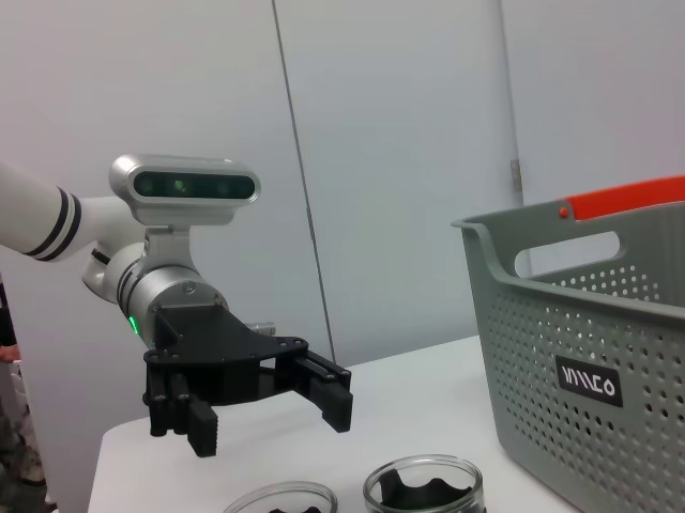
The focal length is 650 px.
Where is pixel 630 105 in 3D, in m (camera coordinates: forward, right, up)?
(0.739, 0.318, 0.175)

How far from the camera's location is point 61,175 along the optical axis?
0.861 m

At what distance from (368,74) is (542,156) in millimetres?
267

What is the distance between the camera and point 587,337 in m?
0.379

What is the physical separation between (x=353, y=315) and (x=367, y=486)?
53.8 cm

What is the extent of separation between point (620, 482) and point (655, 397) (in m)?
0.069

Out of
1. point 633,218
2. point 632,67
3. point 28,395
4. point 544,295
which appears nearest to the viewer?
point 544,295

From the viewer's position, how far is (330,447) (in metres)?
0.601

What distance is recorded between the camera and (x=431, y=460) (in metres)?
0.481

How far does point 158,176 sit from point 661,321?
30.6 centimetres

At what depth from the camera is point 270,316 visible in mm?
931

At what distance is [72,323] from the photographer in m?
0.882

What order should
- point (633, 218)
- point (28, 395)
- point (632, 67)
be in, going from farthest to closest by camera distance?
point (28, 395) > point (632, 67) > point (633, 218)

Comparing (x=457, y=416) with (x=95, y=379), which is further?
(x=95, y=379)

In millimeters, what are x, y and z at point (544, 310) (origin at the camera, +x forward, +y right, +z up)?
(417, 125, -32)

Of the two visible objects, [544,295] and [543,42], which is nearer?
[544,295]

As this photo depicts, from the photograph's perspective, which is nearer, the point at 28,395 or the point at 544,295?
the point at 544,295

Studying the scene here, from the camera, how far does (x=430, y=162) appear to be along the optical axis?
37.25 inches

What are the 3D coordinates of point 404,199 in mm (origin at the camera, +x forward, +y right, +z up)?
(946, 81, 89)

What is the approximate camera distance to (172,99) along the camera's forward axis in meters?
0.876

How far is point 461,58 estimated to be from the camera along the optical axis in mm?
933

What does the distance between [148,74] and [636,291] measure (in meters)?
0.653

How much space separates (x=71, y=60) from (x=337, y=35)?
1.154 ft
